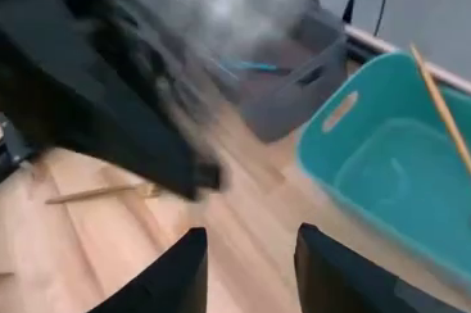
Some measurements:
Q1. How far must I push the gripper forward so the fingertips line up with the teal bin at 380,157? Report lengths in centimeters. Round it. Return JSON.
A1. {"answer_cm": 28}

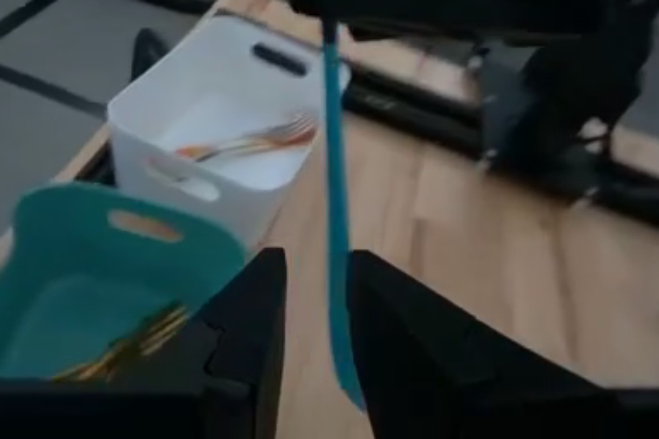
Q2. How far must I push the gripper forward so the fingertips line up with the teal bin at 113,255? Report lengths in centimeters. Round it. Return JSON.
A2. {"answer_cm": 23}

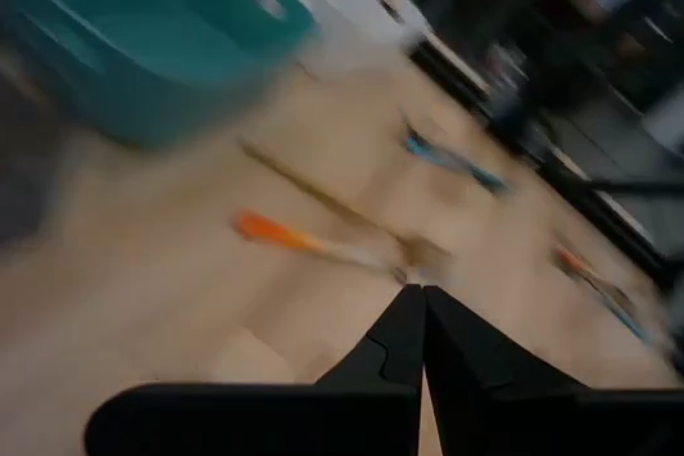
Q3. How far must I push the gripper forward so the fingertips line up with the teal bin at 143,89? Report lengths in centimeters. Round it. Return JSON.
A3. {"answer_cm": 15}

